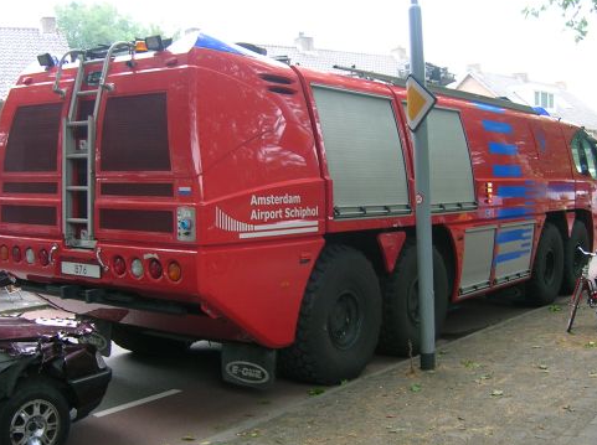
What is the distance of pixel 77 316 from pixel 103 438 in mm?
1610

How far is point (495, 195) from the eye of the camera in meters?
9.03

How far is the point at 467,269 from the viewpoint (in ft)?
28.1

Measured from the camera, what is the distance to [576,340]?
824 centimetres

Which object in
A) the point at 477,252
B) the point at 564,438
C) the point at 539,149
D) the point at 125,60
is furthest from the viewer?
the point at 539,149

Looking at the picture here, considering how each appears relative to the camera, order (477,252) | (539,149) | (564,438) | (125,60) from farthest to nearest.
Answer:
(539,149) → (477,252) → (125,60) → (564,438)

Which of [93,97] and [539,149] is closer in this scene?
[93,97]

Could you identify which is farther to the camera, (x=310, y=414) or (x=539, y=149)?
(x=539, y=149)

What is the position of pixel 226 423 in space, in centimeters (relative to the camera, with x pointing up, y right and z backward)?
(-160, -57, -582)

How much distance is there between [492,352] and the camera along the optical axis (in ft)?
25.5

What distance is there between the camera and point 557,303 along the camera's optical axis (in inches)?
445

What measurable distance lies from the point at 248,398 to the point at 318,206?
5.99 feet

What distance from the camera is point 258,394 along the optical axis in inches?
258

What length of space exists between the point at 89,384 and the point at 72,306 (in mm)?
1742

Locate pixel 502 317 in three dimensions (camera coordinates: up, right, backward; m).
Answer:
(-1.36, 2.89, -10.24)

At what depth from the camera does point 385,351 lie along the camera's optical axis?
772 centimetres

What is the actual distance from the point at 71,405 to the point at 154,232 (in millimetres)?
1369

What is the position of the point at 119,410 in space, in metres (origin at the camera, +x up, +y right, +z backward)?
(-1.58, -1.50, -6.18)

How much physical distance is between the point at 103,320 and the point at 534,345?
4.63m

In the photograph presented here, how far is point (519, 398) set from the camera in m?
5.99

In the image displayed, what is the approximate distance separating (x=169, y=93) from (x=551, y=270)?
775 cm

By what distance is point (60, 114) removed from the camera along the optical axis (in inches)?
251

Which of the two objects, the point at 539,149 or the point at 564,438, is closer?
the point at 564,438
